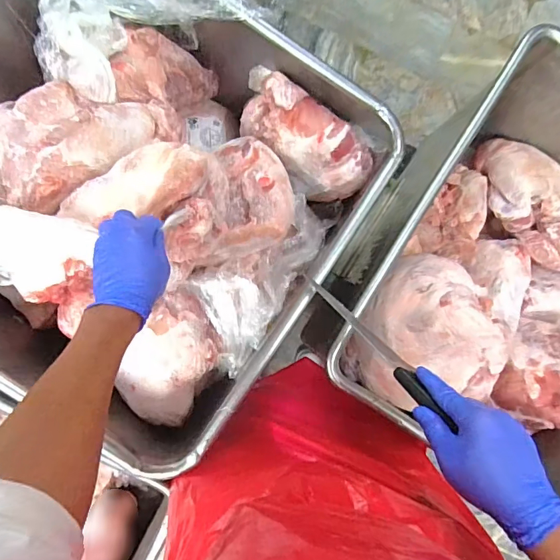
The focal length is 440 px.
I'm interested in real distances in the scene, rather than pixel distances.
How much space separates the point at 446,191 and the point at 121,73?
647mm

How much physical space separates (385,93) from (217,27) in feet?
2.040

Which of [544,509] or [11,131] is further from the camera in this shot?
[11,131]

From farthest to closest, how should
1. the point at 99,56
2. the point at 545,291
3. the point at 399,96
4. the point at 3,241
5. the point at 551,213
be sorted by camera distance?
1. the point at 399,96
2. the point at 545,291
3. the point at 551,213
4. the point at 99,56
5. the point at 3,241

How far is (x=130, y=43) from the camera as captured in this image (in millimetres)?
758

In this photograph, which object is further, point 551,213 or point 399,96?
point 399,96

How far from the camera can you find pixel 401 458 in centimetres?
60.5

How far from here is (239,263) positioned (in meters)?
0.771

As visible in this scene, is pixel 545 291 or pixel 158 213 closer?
pixel 158 213

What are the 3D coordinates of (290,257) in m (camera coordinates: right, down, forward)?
(0.021, -0.043, 0.820)

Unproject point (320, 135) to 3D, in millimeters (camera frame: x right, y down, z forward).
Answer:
(66, -237, 712)

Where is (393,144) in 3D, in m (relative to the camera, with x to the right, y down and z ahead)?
(0.175, -0.209, 0.674)

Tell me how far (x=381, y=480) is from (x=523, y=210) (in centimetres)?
63.0

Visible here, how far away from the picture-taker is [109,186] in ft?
1.972

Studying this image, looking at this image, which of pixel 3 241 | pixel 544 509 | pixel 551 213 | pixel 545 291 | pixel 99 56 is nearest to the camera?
pixel 544 509

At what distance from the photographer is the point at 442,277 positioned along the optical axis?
73.6cm

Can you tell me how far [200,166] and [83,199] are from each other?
17.1cm

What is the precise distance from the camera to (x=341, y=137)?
713 mm

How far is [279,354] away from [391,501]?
32.75 inches

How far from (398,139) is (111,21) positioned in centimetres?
50.3

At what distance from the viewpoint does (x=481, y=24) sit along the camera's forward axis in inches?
51.04

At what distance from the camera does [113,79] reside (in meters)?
0.662

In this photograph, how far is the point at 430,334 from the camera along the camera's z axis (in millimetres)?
721
